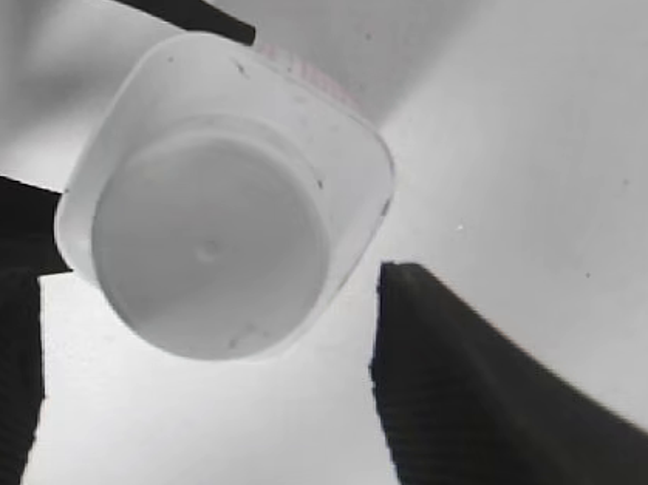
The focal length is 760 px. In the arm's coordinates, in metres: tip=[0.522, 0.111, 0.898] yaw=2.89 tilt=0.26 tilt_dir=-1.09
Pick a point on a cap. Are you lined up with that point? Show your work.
Cap: at (211, 243)
Spot straight below the gripper: (211, 319)
Error right in the picture ≈ 0.000 m
Error up in the picture ≈ 0.012 m
Picture right, in the arm's axes = (cos(yaw), sin(yaw)) = (cos(2.89), sin(2.89)) = (-0.969, 0.249)
Picture up, in the arm's axes = (-sin(yaw), cos(yaw)) = (-0.249, -0.969)
Move = error right × picture right + error up × picture up = 0.000 × (-0.969, 0.249) + 0.012 × (-0.249, -0.969) = (-0.003, -0.012) m
Target = tip + move = (0.522, 0.111) + (-0.003, -0.012) = (0.519, 0.099) m
Distance to move = √((-0.003)² + (-0.012)²) = 0.012 m
Lined up (within 0.02 m)? 0.012 < 0.02, so yes
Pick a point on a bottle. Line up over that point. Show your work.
Bottle: at (337, 152)
Spot straight below the gripper: (211, 319)
Error right in the picture ≈ 0.019 m
Error up in the picture ≈ 0.021 m
Picture right, in the arm's axes = (cos(yaw), sin(yaw)) = (cos(2.89), sin(2.89)) = (-0.969, 0.249)
Picture up, in the arm's axes = (-sin(yaw), cos(yaw)) = (-0.249, -0.969)
Move = error right × picture right + error up × picture up = 0.019 × (-0.969, 0.249) + 0.021 × (-0.249, -0.969) = (-0.024, -0.016) m
Target = tip + move = (0.522, 0.111) + (-0.024, -0.016) = (0.498, 0.095) m
Distance to move = √((-0.024)² + (-0.016)²) = 0.029 m
Lined up before moving (within 0.02 m)? 0.029 ≥ 0.02, so no
